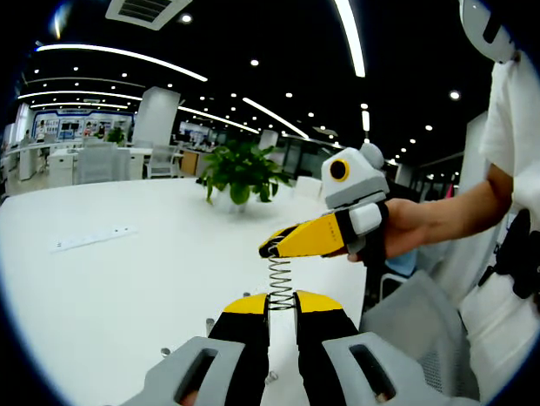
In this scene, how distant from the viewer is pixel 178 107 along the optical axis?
5168 millimetres

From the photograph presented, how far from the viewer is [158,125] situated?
449.3 centimetres

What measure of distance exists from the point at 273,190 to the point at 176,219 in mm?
438

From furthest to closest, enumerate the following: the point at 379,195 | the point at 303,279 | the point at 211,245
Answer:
the point at 211,245 → the point at 303,279 → the point at 379,195

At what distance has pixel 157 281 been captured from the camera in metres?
0.287

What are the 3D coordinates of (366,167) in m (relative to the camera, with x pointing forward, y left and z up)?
(0.186, -0.109, 0.041)

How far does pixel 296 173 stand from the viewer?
5.605 meters

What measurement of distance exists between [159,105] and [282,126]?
3.995 m

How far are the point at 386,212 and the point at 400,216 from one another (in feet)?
0.132

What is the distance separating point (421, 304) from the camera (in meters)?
0.195

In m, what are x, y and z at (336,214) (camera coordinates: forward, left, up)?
(0.131, -0.049, -0.009)

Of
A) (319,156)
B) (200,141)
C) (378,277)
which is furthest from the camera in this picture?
(200,141)

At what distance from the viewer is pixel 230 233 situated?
576mm

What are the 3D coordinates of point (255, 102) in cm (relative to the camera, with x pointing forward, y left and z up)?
(498.0, 47.2, 304.2)

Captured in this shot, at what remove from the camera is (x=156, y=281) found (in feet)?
0.933

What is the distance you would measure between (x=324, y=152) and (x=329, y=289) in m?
5.496

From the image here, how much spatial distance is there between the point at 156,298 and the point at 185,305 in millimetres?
56

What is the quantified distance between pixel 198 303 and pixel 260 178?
50.1 cm

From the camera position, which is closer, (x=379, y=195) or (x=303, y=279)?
(x=379, y=195)

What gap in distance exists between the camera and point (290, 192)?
5.153 feet

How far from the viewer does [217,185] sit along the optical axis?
0.722 meters

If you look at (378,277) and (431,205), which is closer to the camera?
(431,205)

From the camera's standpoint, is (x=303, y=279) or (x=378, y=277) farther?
(x=378, y=277)
